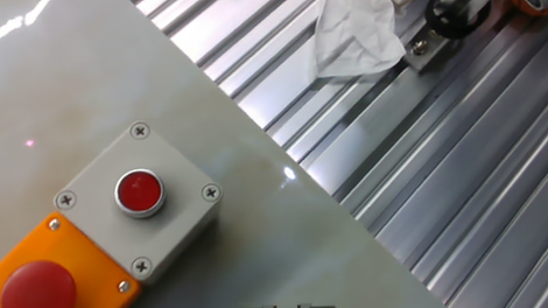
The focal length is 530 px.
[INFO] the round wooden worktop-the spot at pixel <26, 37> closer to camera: not in frame
